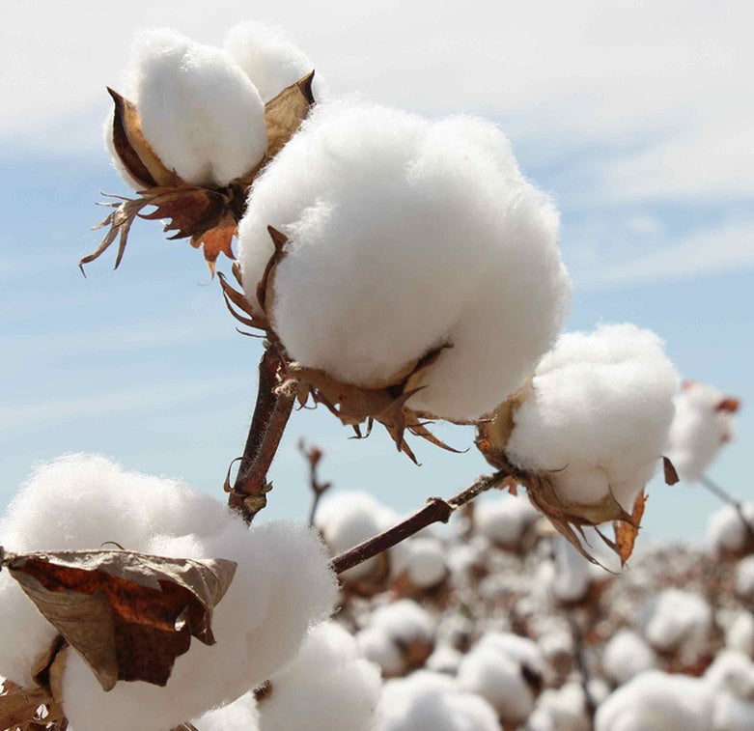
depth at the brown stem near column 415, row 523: 20.9 in
